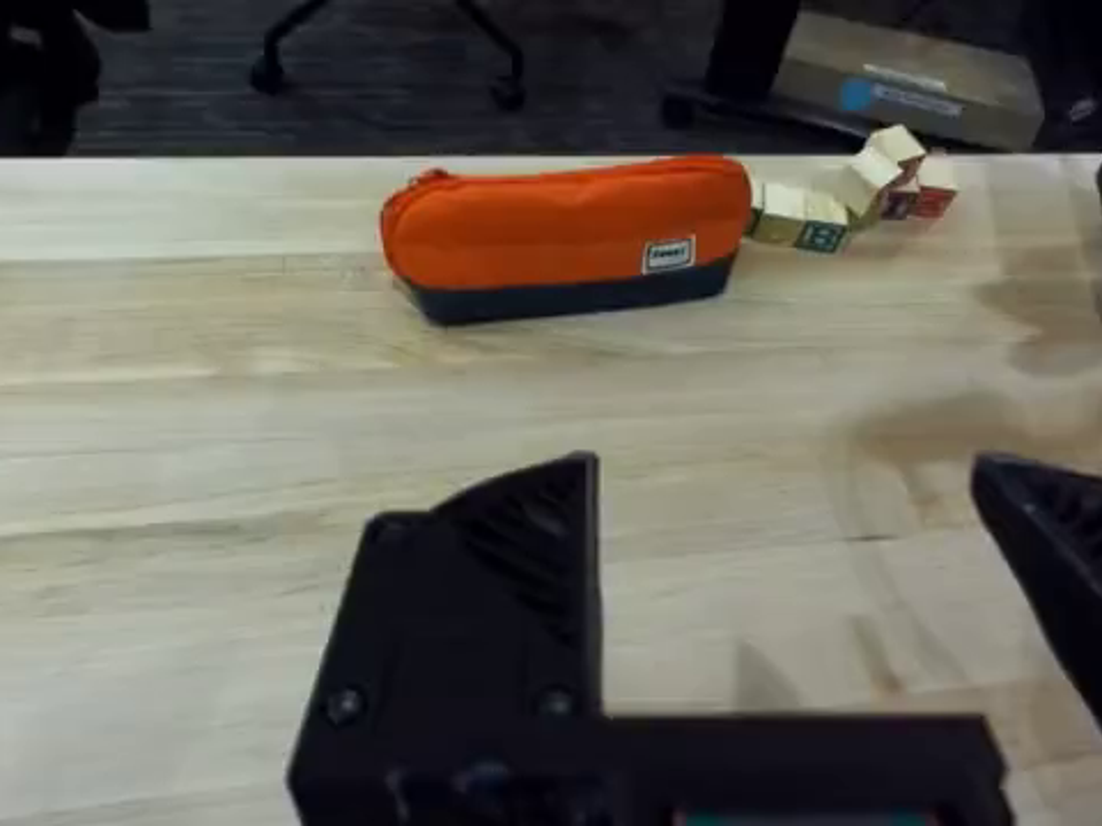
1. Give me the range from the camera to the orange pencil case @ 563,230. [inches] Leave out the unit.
19.5
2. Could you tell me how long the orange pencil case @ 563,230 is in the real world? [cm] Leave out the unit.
23.1
